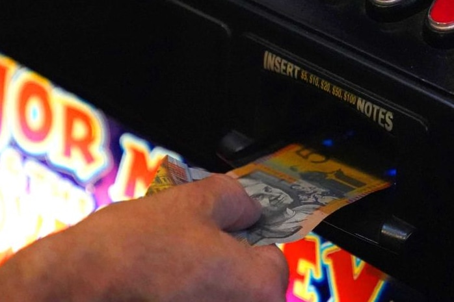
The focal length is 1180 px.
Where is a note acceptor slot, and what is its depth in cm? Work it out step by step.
Position in the image: (337, 135)
Opposite edges: (238, 47), (419, 234)
Size in pixels = sqrt((419 - 238)**2 + (234 - 47)**2) = 260 px
Physical size ~ 13.7 cm
Distance = focal length * physical size / size in pixels = 1180 * 13.7 / 260 = 62.2 cm
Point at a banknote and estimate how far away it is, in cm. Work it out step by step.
Position in the image: (286, 190)
Opposite edges: (149, 188), (387, 186)
Size in pixels = sqrt((387 - 149)**2 + (188 - 186)**2) = 238 px
Physical size ~ 12.6 cm
Distance = focal length * physical size / size in pixels = 1180 * 12.6 / 238 = 62.5 cm
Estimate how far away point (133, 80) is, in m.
0.713
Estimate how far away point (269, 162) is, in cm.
65.2
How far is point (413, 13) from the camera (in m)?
0.587
